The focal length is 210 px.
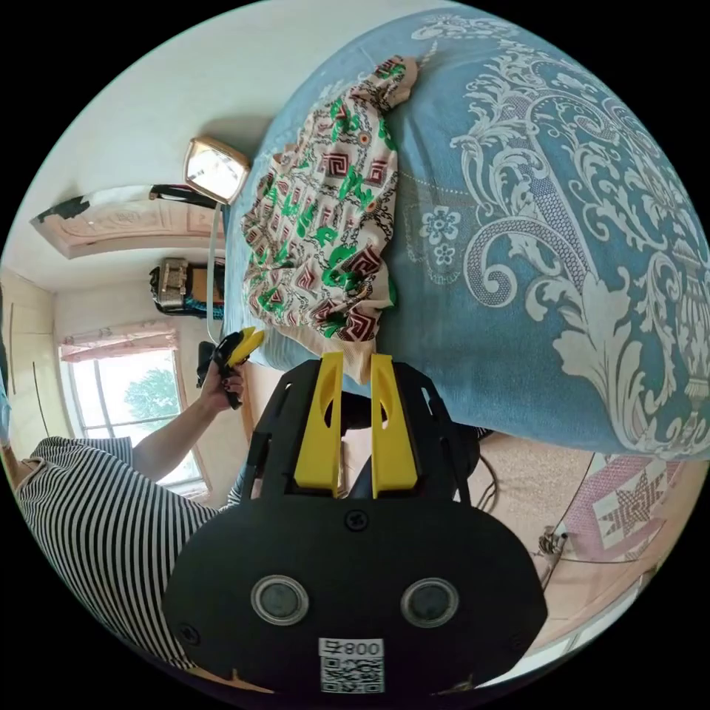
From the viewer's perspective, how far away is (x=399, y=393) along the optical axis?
0.091 m

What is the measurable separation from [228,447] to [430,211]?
391.7 centimetres

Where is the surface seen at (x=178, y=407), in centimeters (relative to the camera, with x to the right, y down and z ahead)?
(-284.6, 75.0, 255.2)

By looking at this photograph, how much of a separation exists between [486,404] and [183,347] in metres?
3.408

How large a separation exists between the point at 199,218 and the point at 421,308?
2037 millimetres

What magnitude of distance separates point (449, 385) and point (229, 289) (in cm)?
104.9

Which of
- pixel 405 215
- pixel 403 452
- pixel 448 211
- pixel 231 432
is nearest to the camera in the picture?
pixel 403 452

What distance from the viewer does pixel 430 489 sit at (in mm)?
55

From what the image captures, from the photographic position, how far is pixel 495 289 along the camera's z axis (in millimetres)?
120

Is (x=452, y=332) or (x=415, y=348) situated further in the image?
(x=415, y=348)

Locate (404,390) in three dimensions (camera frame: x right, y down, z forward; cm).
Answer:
(2.2, 1.4, 9.1)

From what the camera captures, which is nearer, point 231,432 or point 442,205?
point 442,205

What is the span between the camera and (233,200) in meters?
0.808

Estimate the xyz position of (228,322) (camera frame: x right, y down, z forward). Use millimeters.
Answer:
(-607, -182, 872)

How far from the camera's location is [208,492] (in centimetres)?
268.2

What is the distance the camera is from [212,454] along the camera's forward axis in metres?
2.750

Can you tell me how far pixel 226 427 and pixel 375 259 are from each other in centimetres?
367.7

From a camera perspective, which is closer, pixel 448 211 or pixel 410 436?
pixel 410 436

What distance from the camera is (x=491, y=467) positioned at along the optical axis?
0.574 metres

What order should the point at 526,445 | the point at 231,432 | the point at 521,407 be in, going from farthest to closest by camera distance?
the point at 231,432 > the point at 526,445 > the point at 521,407

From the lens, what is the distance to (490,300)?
0.124m

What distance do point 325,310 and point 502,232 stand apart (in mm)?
173

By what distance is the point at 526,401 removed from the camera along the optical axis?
0.366 ft
